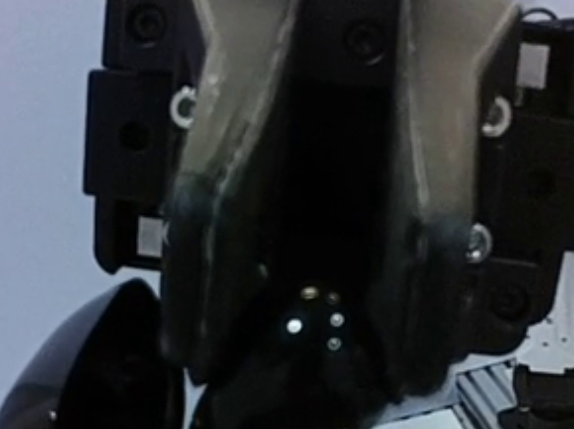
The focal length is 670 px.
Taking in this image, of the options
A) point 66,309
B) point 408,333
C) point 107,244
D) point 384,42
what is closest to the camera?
point 408,333

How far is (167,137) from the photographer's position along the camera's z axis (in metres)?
0.128

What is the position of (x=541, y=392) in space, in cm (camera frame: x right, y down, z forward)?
(25.2, 17.4, 61.8)

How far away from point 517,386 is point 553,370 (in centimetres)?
3.9

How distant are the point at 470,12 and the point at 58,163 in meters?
0.711

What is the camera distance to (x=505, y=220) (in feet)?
0.413

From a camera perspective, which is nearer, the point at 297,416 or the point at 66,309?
the point at 297,416

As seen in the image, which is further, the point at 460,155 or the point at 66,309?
the point at 66,309

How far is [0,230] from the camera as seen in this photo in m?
0.754

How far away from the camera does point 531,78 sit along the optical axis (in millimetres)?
125

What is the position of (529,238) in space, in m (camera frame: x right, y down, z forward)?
(0.048, 0.005, 0.127)

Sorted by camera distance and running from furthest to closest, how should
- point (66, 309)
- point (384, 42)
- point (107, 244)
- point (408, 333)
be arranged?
1. point (66, 309)
2. point (107, 244)
3. point (384, 42)
4. point (408, 333)

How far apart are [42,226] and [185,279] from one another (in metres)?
0.761

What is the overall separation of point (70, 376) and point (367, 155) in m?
0.073

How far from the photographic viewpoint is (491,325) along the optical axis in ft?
0.408

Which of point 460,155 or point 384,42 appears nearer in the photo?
point 460,155

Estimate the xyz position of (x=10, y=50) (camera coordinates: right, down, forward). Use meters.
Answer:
(-0.311, -0.188, 0.704)

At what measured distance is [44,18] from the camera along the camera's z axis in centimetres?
69.9

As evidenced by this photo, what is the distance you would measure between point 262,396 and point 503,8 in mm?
71

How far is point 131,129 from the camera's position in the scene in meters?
0.131

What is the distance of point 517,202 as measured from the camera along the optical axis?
0.125 meters

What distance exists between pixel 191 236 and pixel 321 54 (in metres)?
0.072

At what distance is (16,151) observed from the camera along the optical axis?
73.3cm
